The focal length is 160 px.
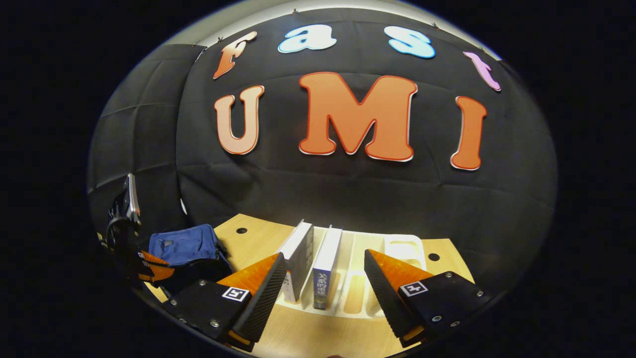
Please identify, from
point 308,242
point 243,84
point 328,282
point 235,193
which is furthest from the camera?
point 235,193

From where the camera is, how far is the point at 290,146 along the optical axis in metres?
0.502

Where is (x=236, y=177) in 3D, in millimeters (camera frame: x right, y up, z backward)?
(-369, 25, -643)

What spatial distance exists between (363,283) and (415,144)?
1.634 feet

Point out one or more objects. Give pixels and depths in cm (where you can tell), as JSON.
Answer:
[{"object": "white bookshelf", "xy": [370, 298], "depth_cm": 31.2}, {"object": "bag", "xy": [186, 246]}]

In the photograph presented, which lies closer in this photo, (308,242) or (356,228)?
(308,242)

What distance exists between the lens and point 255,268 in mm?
107

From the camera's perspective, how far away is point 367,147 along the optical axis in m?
0.432

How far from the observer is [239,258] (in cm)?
47.0

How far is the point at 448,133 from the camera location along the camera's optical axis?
340mm

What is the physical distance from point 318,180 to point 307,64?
457 millimetres

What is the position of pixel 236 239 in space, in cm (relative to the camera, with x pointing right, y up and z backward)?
(-35.8, -28.3, -58.5)

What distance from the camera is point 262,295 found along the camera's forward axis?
0.073 meters

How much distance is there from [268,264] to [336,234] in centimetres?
22.2

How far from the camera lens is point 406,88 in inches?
12.72

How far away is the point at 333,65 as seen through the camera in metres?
0.357

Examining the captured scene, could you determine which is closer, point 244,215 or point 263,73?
point 263,73

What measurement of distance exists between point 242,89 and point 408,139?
61.5 cm
